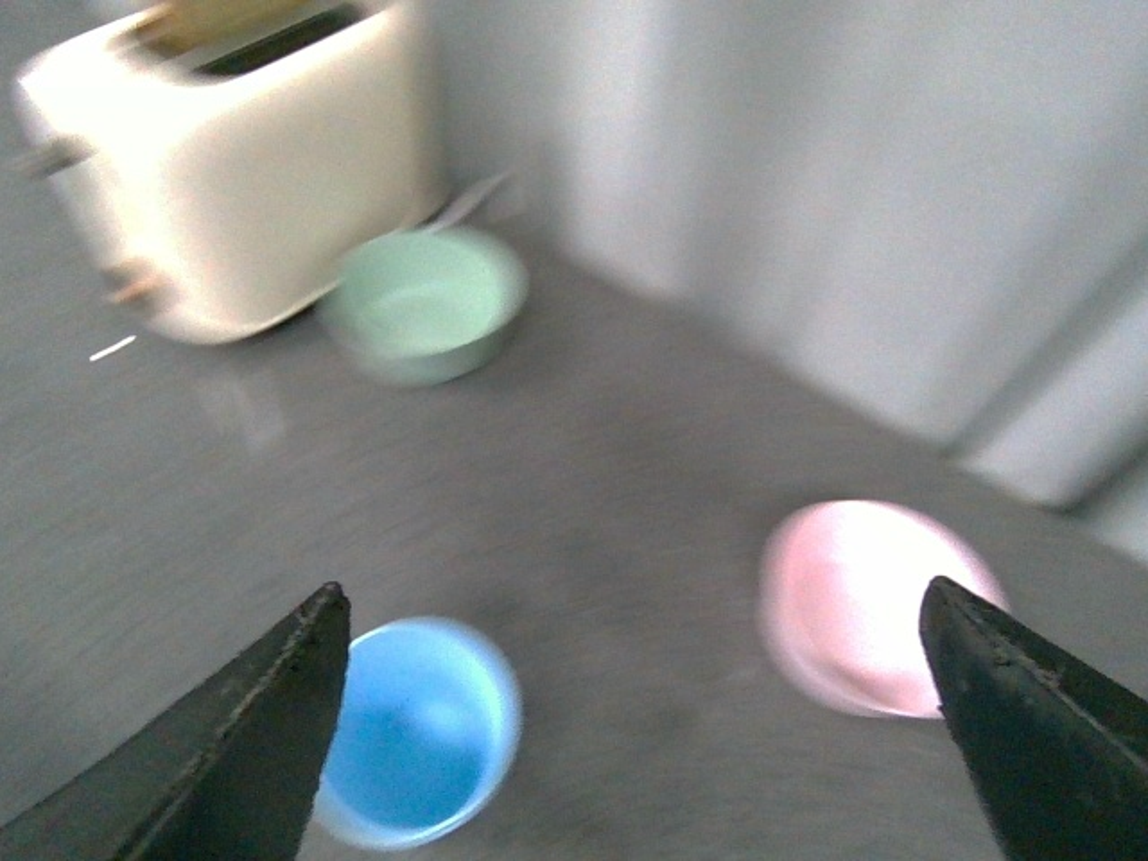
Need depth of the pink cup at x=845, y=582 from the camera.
42.0 cm

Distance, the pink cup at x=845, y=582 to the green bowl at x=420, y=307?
34.7 cm

